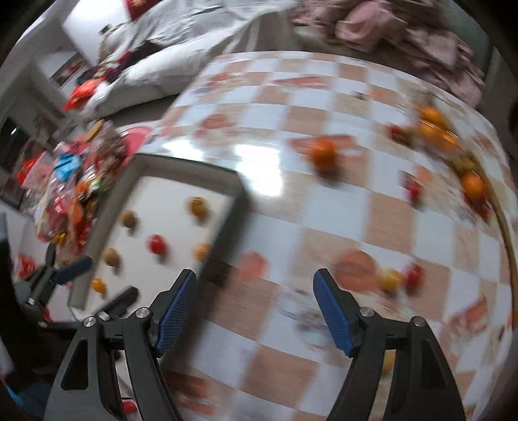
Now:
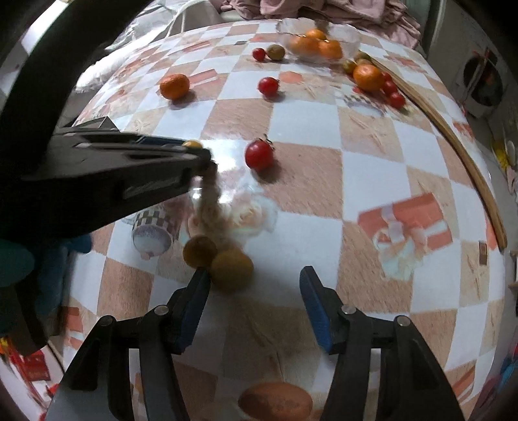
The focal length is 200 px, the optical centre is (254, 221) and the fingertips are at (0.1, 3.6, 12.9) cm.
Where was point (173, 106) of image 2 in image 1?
[322, 179]
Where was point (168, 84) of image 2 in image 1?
[324, 155]
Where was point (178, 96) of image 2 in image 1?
[328, 170]
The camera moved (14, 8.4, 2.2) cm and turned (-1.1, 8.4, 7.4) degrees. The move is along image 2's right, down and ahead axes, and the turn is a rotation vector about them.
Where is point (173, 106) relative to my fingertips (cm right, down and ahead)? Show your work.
Match in image 1: (322, 179)
Lens distortion: too large to triangulate
Depth by eye ≈ 20.4 cm
Right of the camera ≈ -10.1 cm
Down from the camera ≈ -14.4 cm
Offset = (right, down, depth) - fingertips = (-10.1, -14.4, 20.4) - (0.1, 3.6, 12.9) = (-10.2, -18.0, 7.5) cm
If I closed now, would that point be between the fingertips? no
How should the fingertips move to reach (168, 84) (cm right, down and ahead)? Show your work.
Match in image 1: (324, 155)
Lens distortion: too large to triangulate
Depth by eye ≈ 18.3 cm
Right of the camera ≈ -10.4 cm
Down from the camera ≈ -16.5 cm
Offset = (right, down, depth) - fingertips = (-10.4, -16.5, 18.3) - (0.1, 3.6, 12.9) = (-10.5, -20.1, 5.4) cm
If I closed now, would that point be between the fingertips? no
